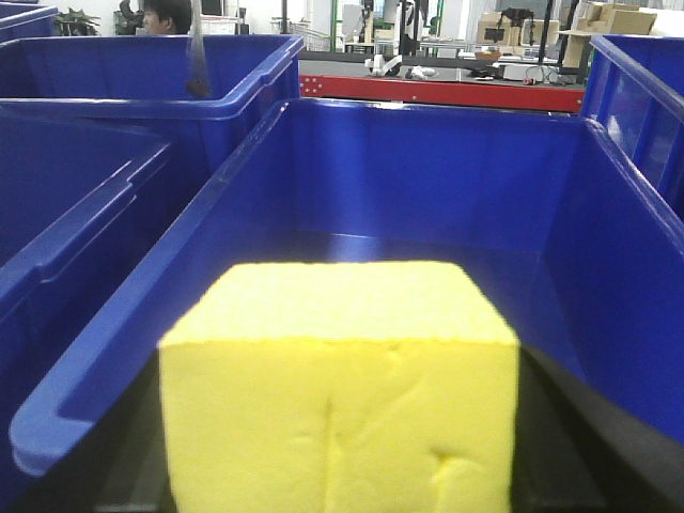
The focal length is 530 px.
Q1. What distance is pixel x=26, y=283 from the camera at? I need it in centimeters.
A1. Roughly 30.8cm

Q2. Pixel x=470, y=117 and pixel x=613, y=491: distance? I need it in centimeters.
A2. Roughly 54.6cm

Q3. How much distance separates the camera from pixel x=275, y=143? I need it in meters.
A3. Roughly 0.547m

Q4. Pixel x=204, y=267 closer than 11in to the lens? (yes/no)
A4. No

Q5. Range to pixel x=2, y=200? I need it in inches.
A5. Roughly 21.5in

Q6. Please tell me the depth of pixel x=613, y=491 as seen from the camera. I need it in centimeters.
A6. Roughly 7.0cm

